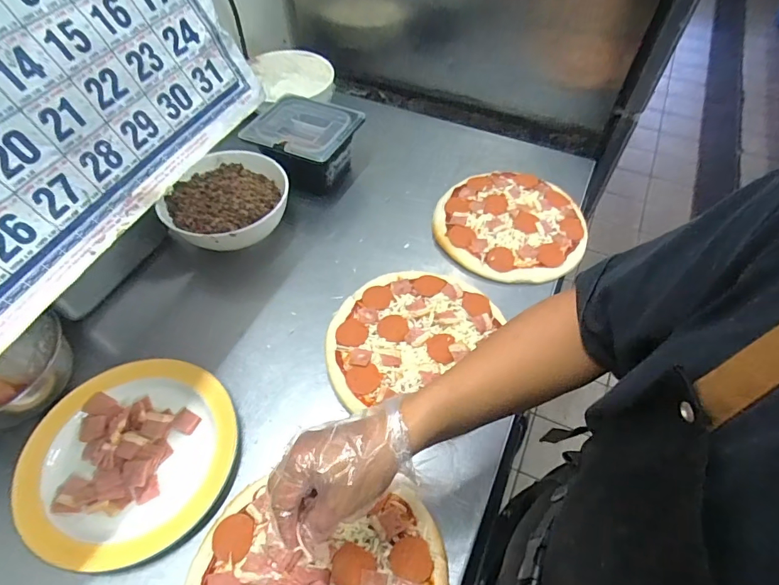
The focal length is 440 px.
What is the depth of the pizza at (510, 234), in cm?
74.2
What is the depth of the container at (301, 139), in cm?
80.1
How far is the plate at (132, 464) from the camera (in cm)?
52.4
